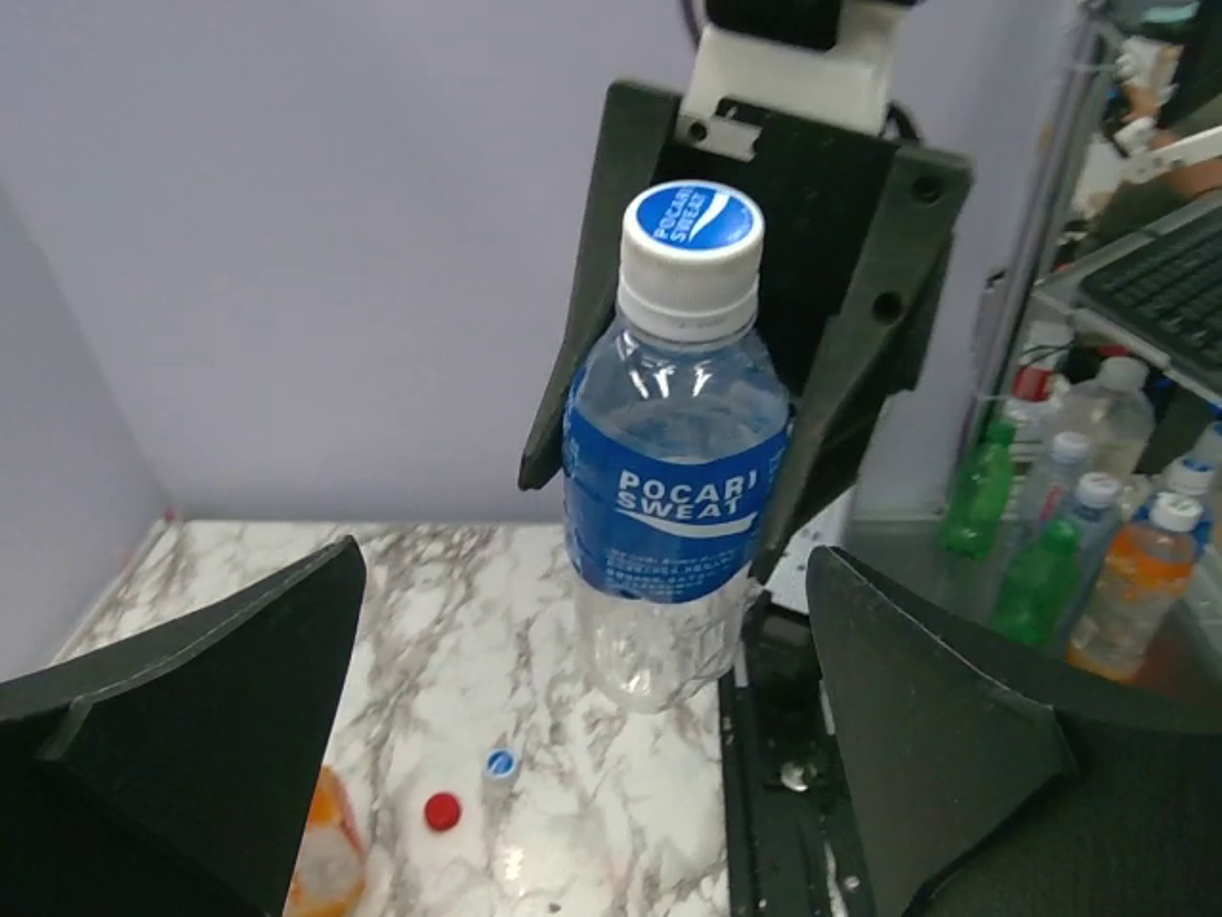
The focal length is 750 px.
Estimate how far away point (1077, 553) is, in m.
0.706
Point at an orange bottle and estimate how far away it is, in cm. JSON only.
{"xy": [329, 877], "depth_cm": 56.4}
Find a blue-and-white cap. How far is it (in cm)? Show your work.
Position in the image: (694, 234)
Opposite edges: (684, 341), (697, 179)
Size in pixels = sqrt((697 - 684)**2 + (341 - 179)**2) = 163 px
Actual size ~ 3.7 cm
Depth = focal length * actual size / size in pixels = 750 * 3.7 / 163 = 17.0 cm
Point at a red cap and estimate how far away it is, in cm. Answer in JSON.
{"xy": [443, 810], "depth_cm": 66.1}
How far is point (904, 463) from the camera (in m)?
0.924
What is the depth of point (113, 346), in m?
0.881
